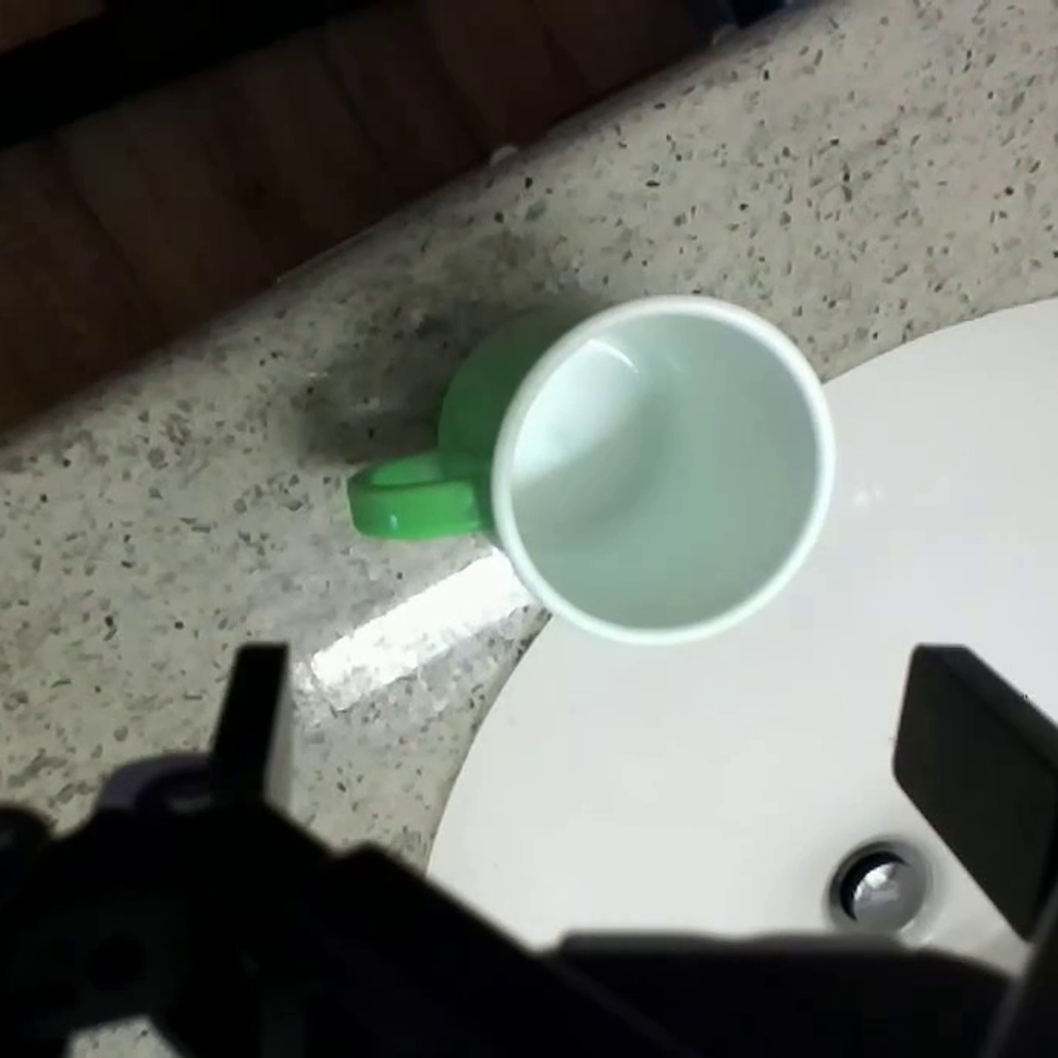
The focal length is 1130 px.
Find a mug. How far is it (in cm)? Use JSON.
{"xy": [634, 457], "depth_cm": 33.4}
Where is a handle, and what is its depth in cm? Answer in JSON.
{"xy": [414, 503], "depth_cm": 25.5}
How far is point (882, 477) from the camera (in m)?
0.380
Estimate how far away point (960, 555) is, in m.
0.419
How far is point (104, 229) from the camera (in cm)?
105.9
